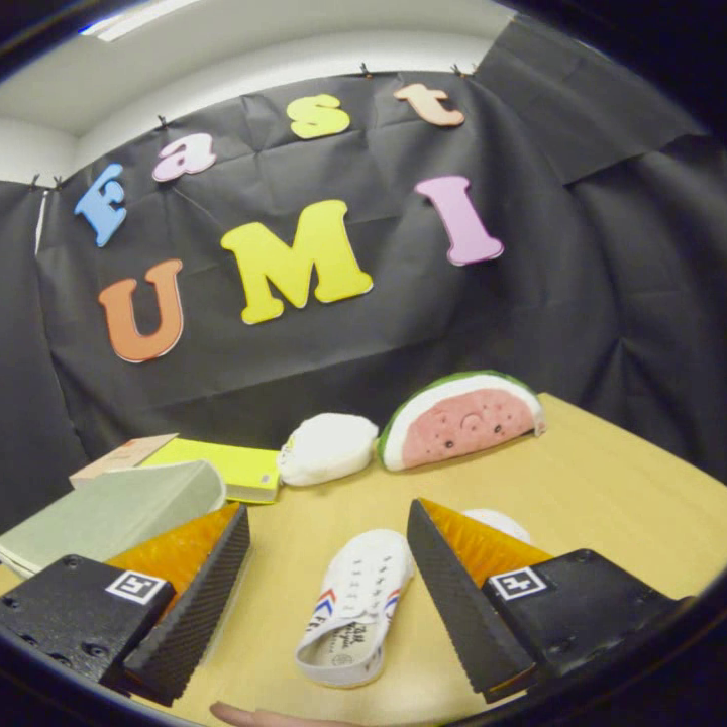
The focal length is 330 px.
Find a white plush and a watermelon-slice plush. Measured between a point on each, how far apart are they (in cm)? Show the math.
White plush: pixel (327, 446), depth ≈ 51.8 cm
Watermelon-slice plush: pixel (462, 418), depth ≈ 47.5 cm
Offset in the image plane ≈ 21.9 cm
Depth offset = 51.8 - 47.5 = 4.3 cm
Total distance = √(offset in the image plane² + depth offset²) = √(21.9² + 4.3²) = 22.3 cm
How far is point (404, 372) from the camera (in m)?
0.801
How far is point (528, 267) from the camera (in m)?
0.713
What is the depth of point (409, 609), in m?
0.206
